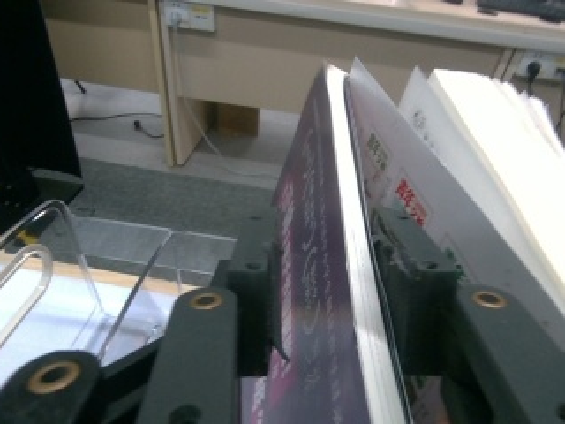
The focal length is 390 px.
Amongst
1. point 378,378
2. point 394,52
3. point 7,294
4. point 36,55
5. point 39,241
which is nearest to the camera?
point 378,378

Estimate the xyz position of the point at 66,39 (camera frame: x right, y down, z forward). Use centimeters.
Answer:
(-80.8, -64.4, 144.5)

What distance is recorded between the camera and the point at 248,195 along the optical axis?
5.190 feet

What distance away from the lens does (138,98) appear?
214.2 centimetres

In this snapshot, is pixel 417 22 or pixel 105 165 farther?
pixel 105 165

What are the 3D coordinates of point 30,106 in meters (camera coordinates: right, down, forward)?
(-0.786, -0.328, 1.209)

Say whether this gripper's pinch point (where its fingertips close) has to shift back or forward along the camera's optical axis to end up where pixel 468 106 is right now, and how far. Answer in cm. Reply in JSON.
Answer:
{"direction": "forward", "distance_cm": 4.9}

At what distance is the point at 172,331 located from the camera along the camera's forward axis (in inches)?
2.46

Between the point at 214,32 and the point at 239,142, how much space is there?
63.0cm

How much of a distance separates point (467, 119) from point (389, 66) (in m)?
1.27

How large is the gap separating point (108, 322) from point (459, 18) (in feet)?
4.25

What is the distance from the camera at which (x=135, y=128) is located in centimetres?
192.7

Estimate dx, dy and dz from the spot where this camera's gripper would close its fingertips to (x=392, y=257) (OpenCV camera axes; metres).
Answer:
(0.013, 0.003, -0.029)

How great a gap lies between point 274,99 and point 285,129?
1.925ft

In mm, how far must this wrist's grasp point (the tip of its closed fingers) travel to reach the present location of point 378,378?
49

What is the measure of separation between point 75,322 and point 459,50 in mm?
1321

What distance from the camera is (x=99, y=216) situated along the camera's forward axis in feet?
4.60

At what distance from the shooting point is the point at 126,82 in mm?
1519

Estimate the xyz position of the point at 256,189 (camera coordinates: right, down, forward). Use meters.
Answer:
(-0.106, -0.092, 1.609)

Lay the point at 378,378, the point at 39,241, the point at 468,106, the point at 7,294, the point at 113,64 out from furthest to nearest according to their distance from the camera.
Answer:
1. the point at 113,64
2. the point at 7,294
3. the point at 39,241
4. the point at 468,106
5. the point at 378,378

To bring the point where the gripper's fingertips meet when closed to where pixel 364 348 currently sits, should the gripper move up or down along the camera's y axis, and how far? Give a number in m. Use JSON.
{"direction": "down", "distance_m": 0.020}

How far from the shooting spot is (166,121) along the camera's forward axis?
1575 mm

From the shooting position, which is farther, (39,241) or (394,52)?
(394,52)

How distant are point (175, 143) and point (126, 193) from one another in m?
0.30

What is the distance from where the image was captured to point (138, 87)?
5.003ft

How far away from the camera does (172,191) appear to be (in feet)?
5.09

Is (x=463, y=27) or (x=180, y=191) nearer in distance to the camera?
(x=463, y=27)
